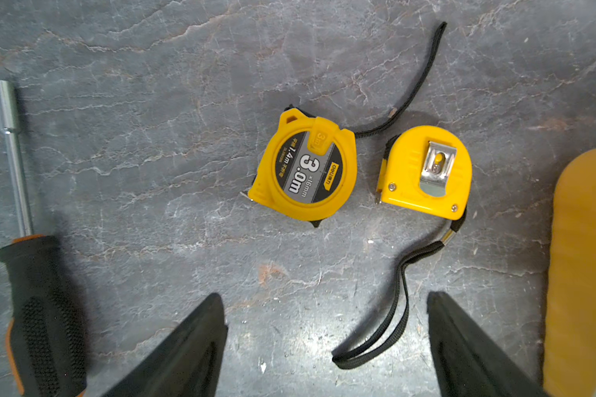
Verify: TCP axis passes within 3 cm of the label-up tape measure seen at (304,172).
Yes
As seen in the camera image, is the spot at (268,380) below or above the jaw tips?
Below
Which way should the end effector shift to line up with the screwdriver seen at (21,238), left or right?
Left
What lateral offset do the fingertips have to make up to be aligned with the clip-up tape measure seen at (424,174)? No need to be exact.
Right by 6 cm
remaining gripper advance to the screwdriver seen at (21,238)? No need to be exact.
6 cm
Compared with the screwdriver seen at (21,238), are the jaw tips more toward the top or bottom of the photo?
Bottom
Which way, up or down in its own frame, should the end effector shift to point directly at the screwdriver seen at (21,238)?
Down
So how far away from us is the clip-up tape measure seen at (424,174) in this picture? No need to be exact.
17 cm
